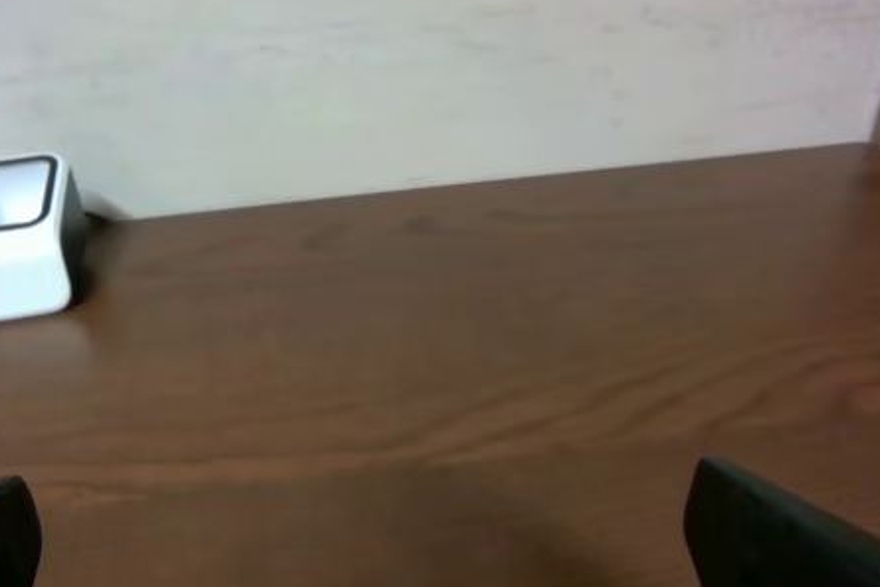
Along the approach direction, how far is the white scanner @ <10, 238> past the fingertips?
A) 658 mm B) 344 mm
B)
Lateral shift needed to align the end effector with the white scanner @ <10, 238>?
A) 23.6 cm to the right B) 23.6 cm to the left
B)
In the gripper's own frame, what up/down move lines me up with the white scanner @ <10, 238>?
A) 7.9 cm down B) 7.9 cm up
A)
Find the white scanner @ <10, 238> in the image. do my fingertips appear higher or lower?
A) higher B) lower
B)
